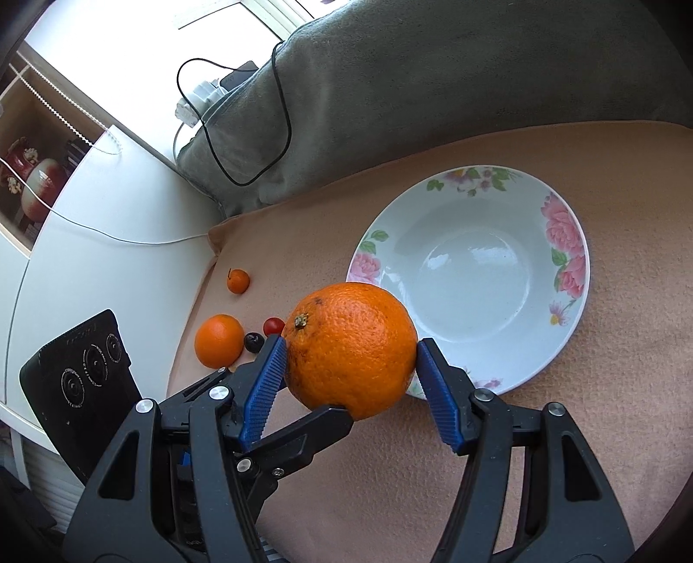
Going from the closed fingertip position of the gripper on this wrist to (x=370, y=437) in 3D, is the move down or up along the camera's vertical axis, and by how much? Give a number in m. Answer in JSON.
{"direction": "down", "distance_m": 0.081}

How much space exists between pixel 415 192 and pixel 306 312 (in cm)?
15.7

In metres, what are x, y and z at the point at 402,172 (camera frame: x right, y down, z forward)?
(0.059, -0.110, 0.271)

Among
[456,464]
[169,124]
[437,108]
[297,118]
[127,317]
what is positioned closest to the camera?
[456,464]

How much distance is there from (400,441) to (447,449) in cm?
3.4

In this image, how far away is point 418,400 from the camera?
16.2 cm

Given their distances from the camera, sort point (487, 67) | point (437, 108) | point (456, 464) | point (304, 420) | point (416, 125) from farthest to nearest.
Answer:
point (416, 125) → point (437, 108) → point (487, 67) → point (456, 464) → point (304, 420)

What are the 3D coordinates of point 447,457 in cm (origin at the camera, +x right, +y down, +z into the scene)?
(6.1, 11.4, 12.8)

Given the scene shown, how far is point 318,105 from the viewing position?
0.231m

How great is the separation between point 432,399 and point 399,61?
0.777 ft

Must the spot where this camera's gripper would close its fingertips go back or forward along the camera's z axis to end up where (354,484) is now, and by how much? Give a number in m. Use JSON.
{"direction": "forward", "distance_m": 0.021}

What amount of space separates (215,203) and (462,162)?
49.7cm

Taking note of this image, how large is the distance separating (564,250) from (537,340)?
60 mm

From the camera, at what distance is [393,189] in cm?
27.5

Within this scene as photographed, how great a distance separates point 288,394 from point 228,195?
0.397 metres

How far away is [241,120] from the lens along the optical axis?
0.889 feet

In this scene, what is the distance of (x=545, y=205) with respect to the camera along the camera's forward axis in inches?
5.59

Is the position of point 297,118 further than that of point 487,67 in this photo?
Yes

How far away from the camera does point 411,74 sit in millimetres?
176

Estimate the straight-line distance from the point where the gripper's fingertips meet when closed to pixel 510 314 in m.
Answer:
0.106

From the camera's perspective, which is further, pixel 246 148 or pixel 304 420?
pixel 246 148

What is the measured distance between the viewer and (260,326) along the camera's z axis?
12.49 inches

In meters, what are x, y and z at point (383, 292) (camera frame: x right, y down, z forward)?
(0.016, 0.009, 0.121)

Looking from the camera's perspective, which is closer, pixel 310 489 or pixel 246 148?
pixel 310 489

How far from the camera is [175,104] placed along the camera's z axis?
0.408 metres

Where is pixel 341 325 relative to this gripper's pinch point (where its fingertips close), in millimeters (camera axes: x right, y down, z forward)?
(-4, -16, -23)

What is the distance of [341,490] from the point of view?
15.2 centimetres
